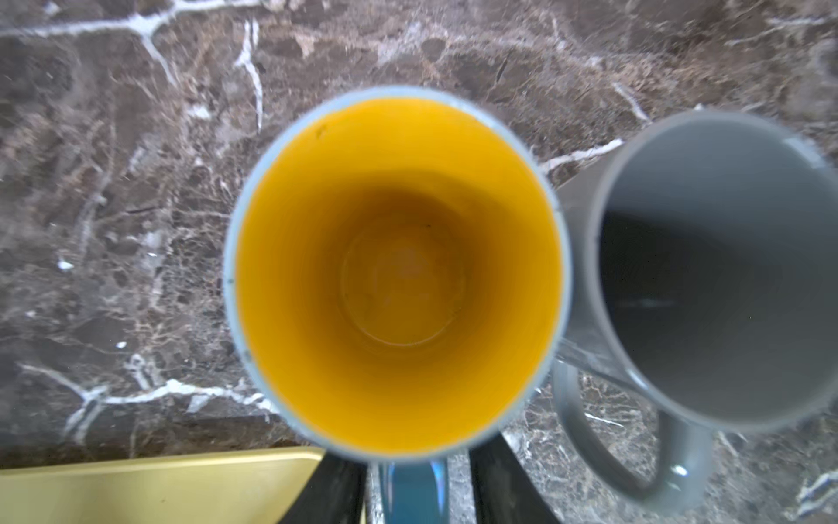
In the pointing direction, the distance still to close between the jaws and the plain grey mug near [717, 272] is 3.5 cm.
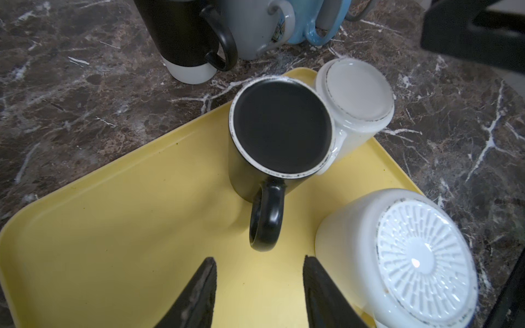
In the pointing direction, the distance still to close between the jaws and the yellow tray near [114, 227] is 7.4 cm.
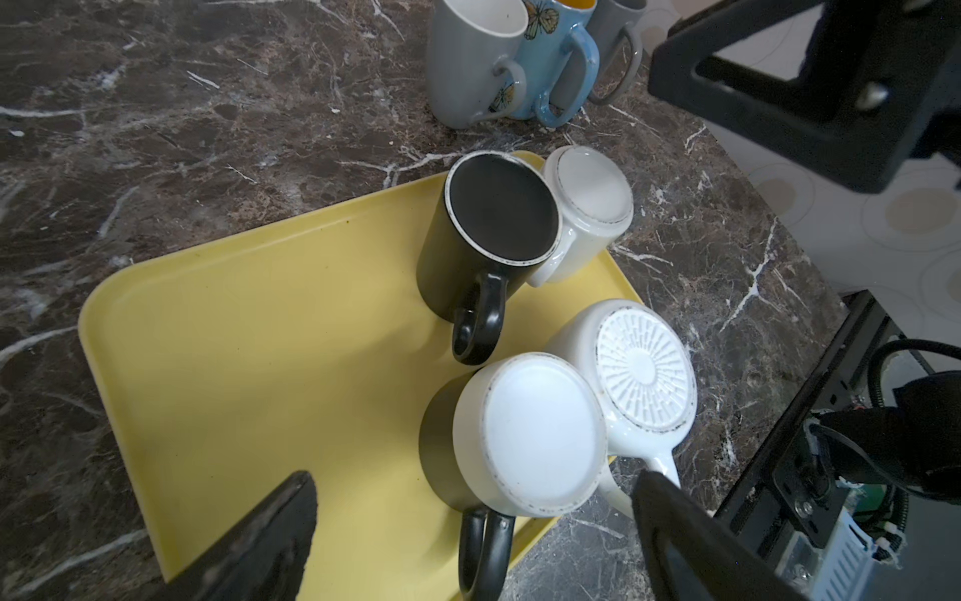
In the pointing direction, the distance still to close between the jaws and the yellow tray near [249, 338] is 12.9 cm.
